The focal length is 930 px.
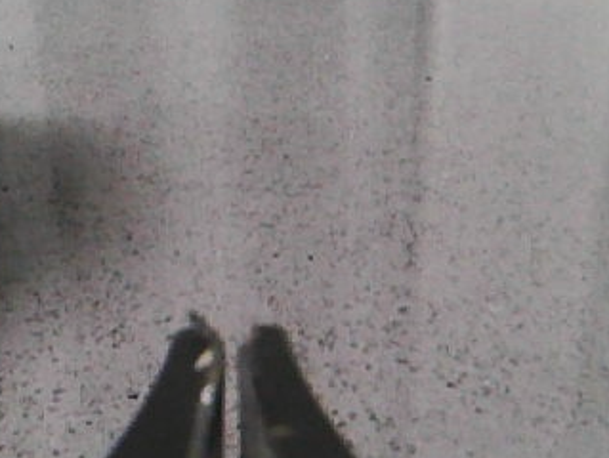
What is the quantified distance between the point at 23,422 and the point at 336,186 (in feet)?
0.522

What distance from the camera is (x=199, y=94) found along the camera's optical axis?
0.440 meters

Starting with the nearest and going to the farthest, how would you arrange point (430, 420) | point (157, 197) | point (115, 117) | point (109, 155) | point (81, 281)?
point (430, 420) → point (81, 281) → point (157, 197) → point (109, 155) → point (115, 117)

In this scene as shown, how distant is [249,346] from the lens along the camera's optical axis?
0.355 feet

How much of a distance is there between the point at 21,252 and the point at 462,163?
174mm

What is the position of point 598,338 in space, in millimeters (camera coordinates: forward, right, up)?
(277, 82, -30)

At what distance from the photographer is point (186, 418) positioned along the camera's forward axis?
3.60 inches

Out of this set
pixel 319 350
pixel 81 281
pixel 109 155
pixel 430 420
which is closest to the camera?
pixel 430 420

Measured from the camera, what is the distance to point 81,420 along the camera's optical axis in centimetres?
24.1

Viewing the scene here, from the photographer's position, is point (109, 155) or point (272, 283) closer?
point (272, 283)

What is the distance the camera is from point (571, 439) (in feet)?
0.793

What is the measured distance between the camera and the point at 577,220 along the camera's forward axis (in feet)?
1.104

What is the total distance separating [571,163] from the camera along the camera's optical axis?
1.235 ft

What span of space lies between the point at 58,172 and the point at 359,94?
0.496 ft

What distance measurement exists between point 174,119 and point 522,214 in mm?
158

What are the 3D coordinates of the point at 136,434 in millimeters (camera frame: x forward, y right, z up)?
(89, -16, -19)

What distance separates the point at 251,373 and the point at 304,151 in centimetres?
28.6

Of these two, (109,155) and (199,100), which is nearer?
(109,155)

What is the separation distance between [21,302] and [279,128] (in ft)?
0.511

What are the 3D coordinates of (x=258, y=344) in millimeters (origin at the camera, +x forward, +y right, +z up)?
(109, -5, -13)

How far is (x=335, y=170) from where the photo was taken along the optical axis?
14.54 inches

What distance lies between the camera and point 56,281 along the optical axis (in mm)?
296

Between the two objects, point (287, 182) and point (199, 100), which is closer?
point (287, 182)
